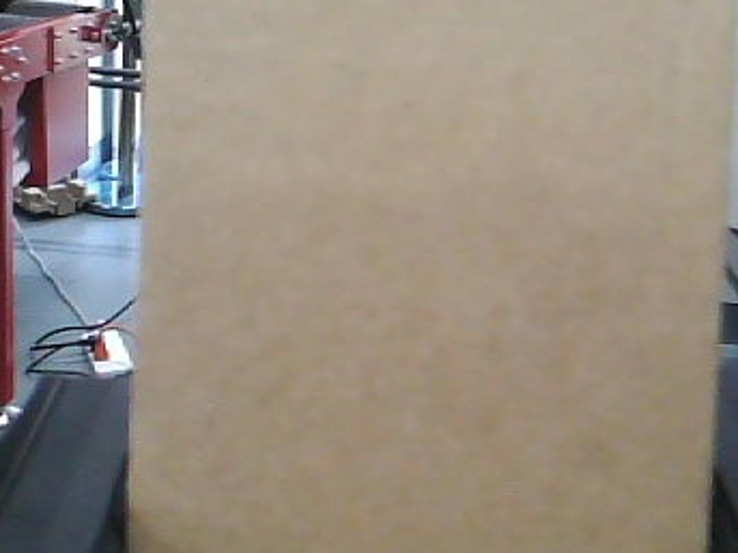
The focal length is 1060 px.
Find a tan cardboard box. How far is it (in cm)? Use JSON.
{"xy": [431, 209], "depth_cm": 8.0}
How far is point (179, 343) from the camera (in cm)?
8.1
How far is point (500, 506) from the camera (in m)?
0.081
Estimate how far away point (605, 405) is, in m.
0.080
